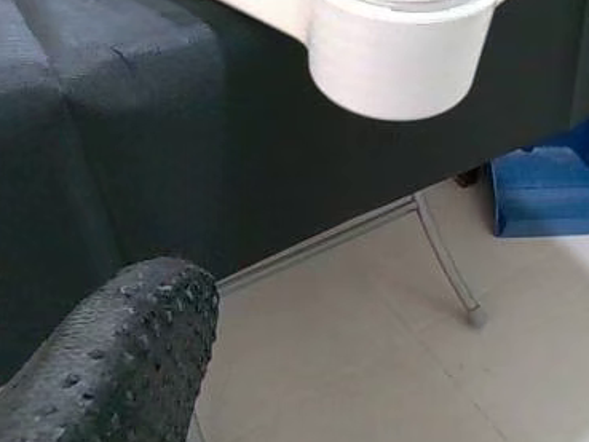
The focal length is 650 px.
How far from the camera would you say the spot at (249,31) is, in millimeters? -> 243 mm
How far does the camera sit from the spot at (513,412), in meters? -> 0.907 m
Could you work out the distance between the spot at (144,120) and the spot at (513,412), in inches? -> 32.7 in
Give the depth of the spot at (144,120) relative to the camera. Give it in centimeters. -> 23.3 cm
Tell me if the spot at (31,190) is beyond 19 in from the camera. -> no
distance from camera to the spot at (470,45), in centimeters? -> 19.8 cm
